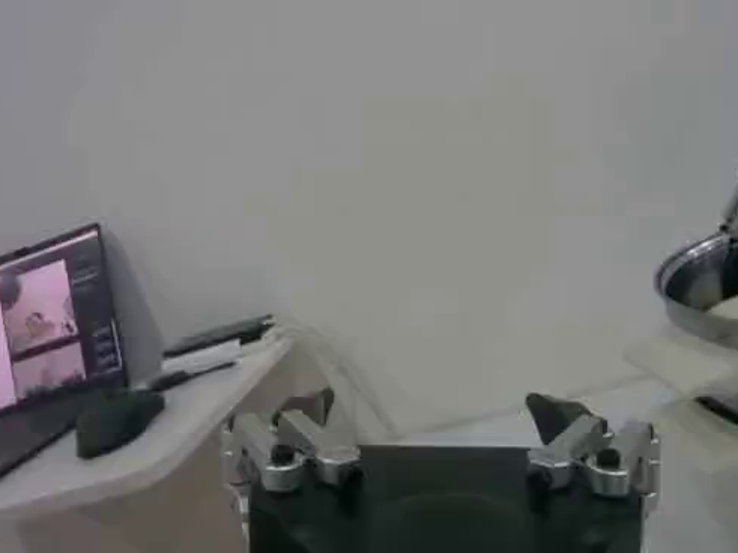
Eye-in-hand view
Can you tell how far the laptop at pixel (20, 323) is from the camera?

32.3 inches.

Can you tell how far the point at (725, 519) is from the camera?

14.8 inches.

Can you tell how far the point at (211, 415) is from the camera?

20.4 inches.

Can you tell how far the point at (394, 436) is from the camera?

30.5 inches.

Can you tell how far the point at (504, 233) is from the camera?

26.4 inches.

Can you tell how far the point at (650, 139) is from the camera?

23.5 inches.

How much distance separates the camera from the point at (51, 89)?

31.0 inches.

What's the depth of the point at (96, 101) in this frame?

30.5 inches.

